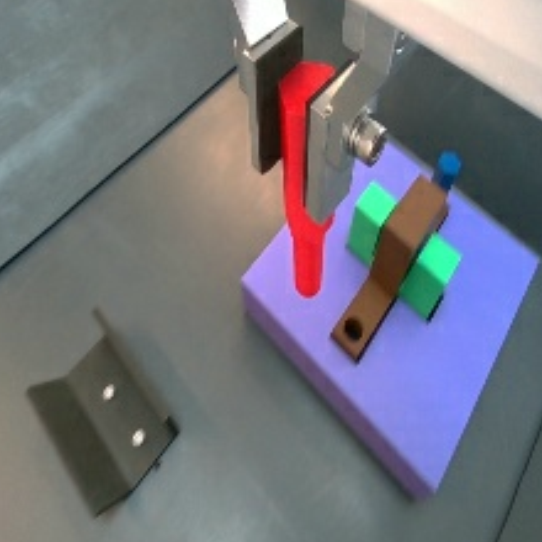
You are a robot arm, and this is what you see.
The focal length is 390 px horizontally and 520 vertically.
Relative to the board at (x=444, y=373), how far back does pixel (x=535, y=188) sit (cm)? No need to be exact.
8 cm

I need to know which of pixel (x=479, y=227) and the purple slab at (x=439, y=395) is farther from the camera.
pixel (x=479, y=227)

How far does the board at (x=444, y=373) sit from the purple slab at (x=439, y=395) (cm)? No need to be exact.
2 cm

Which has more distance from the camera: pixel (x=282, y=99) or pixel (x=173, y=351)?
pixel (x=173, y=351)

